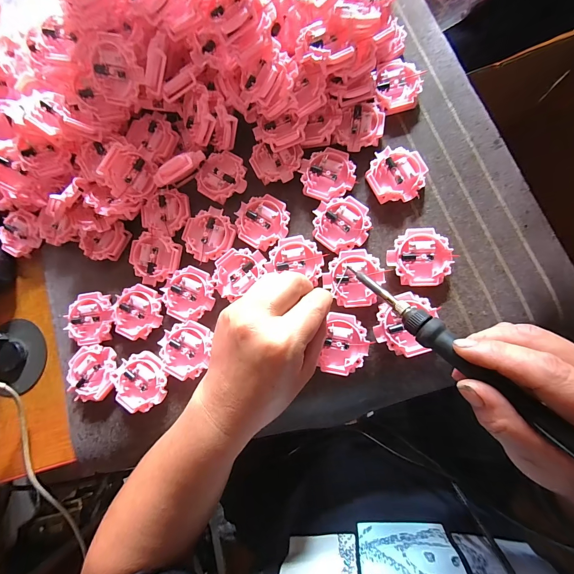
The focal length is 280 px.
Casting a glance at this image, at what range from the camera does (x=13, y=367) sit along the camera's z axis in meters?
0.312

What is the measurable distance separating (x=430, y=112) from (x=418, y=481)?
1.303 feet

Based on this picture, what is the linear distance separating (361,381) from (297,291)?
0.384 ft

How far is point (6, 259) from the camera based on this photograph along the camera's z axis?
327 mm

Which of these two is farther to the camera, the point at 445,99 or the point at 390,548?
the point at 445,99

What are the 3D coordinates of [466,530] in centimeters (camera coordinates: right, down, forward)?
(16.3, 22.2, 26.3)

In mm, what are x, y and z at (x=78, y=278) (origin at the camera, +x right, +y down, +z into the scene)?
(-234, -10, 318)

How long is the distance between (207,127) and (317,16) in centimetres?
13.6

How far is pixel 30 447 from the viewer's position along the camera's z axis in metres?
0.301

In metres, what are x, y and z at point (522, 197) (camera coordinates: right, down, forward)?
(0.220, -0.083, 0.262)

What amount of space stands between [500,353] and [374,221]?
0.158 meters

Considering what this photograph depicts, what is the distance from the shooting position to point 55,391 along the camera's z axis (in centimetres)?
30.9

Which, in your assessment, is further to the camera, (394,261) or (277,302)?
(394,261)

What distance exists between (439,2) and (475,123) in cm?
31.0

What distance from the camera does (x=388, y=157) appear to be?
0.272m

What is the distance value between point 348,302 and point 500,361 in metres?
0.121

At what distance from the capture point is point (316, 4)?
9.42 inches

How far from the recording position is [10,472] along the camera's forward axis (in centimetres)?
30.4

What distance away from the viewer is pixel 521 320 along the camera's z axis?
248 mm

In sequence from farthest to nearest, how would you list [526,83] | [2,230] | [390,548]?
[526,83] > [2,230] > [390,548]

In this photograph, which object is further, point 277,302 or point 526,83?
point 526,83

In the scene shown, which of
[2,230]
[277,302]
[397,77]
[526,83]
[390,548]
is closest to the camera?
[277,302]

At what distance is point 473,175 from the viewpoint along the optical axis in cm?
27.0
